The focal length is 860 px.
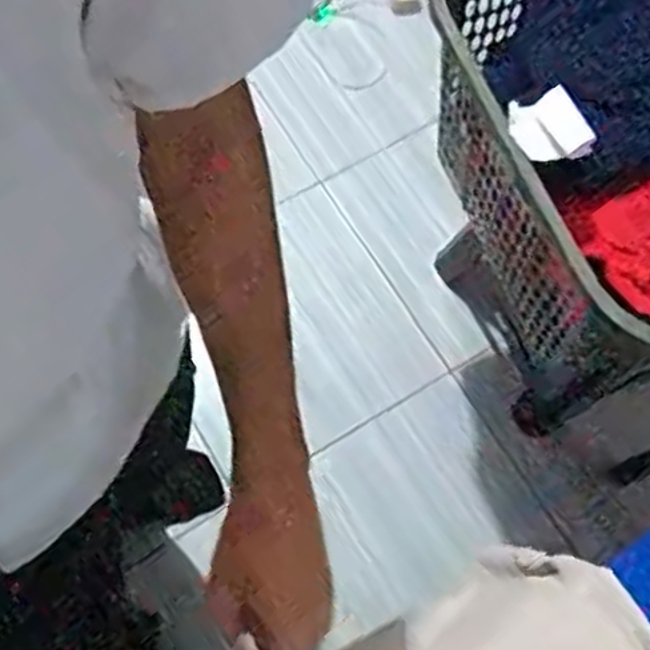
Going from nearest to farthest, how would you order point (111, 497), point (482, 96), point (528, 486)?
point (111, 497) < point (482, 96) < point (528, 486)

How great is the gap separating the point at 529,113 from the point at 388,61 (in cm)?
88.3

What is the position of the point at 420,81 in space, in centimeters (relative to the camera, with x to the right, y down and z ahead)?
(17.4, -44.2, 153.5)

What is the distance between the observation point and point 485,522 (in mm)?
1330

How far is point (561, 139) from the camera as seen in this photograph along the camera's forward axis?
726mm

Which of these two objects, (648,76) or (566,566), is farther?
(648,76)

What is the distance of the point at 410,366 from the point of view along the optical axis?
4.741ft

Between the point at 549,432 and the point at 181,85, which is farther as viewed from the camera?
the point at 549,432

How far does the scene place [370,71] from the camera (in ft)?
5.099

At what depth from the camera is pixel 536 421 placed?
1363 mm

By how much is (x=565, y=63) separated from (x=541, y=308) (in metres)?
0.257

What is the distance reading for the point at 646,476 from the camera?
1263 millimetres

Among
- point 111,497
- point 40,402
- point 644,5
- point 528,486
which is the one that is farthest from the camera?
point 528,486

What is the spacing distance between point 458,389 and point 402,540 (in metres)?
0.253

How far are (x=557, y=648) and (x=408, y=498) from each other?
0.812 metres

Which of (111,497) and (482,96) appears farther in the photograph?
(482,96)

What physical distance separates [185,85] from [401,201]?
1.155 metres

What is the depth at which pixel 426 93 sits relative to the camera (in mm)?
1524

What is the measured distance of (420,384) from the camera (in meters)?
1.437

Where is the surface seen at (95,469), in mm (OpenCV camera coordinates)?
(-141, 88, 528)

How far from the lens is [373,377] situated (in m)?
1.455

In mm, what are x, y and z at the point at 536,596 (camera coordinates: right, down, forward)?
(139, 178, 597)

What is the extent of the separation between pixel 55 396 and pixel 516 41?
0.651 meters
